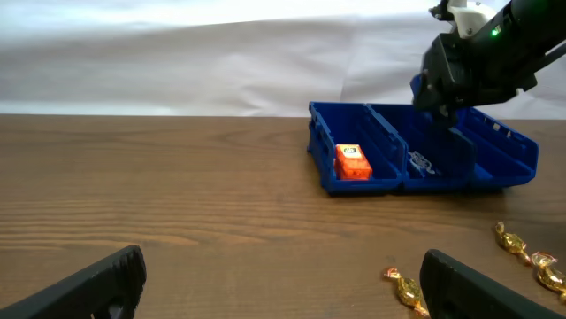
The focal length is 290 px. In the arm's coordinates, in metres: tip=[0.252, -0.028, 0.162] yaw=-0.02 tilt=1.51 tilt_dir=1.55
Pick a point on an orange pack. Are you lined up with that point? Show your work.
Orange pack: at (352, 167)
Where the gripper would land if it went straight down: below the picture
Offset right in the picture ≈ 0.092 m
Offset up in the picture ≈ 0.272 m
Picture right, in the arm's axes = (cos(yaw), sin(yaw)) = (cos(-0.02), sin(-0.02)) = (1.000, -0.020)
Picture up, in the arm's axes = (-sin(yaw), cos(yaw)) = (0.020, 1.000)
Move = offset right × picture right + offset up × picture up = 0.092 × (1.000, -0.020) + 0.272 × (0.020, 1.000) = (0.097, 0.270) m
New position = tip + move = (0.252, -0.028) + (0.097, 0.270) = (0.349, 0.242) m
Length of the move = √(0.097² + 0.270²) = 0.287 m
Lined up (within 0.02 m)? 0.287 ≥ 0.02, so no
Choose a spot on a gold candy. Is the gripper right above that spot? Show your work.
Gold candy: at (511, 243)
Where the gripper would land if it went straight down: below the picture
Offset right in the picture ≈ 0.270 m
Offset up in the picture ≈ 0.188 m
Picture right, in the arm's axes = (cos(yaw), sin(yaw)) = (cos(-0.02), sin(-0.02)) = (1.000, -0.020)
Picture up, in the arm's axes = (-sin(yaw), cos(yaw)) = (0.020, 1.000)
Move = offset right × picture right + offset up × picture up = 0.270 × (1.000, -0.020) + 0.188 × (0.020, 1.000) = (0.274, 0.183) m
New position = tip + move = (0.252, -0.028) + (0.274, 0.183) = (0.526, 0.155) m
Length of the move = √(0.274² + 0.183²) = 0.329 m
Lined up (within 0.02 m)? 0.329 ≥ 0.02, so no
